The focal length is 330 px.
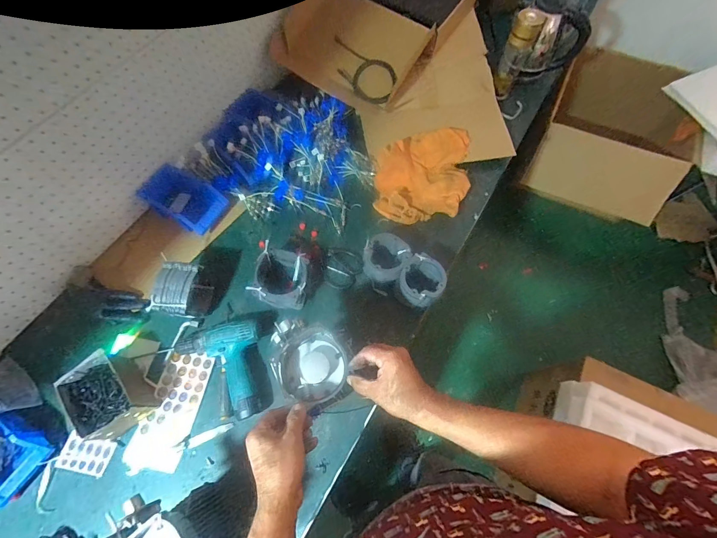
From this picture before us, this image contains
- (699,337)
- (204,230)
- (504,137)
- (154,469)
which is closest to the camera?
(154,469)

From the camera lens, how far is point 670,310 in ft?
4.993

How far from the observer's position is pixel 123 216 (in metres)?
0.847

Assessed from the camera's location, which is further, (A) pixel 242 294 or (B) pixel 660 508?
(A) pixel 242 294

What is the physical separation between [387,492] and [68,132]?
1351 millimetres

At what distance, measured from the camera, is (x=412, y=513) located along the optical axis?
1.200ft

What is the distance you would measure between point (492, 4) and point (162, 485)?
1705 mm

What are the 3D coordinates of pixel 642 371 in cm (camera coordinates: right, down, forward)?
(120.7, 43.4, 141.8)

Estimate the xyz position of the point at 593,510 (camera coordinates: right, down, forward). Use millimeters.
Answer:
(236, 242, 335)

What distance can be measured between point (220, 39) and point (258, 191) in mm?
387

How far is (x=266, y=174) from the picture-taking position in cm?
88.5

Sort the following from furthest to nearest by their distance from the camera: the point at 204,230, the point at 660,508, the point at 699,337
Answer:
the point at 699,337
the point at 204,230
the point at 660,508

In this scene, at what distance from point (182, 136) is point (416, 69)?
68.2 centimetres

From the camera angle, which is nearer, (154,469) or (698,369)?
(154,469)

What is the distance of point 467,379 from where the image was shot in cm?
141.1

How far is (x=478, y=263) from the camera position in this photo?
1.557 metres

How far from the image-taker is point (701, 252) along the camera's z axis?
1591 mm

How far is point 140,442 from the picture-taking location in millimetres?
680

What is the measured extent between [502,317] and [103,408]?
4.762 ft

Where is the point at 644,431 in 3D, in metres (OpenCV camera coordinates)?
(0.690, 0.393, 0.805)

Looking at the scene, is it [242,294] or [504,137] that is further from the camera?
[504,137]

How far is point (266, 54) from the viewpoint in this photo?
3.212 ft

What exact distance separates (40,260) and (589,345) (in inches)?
75.51
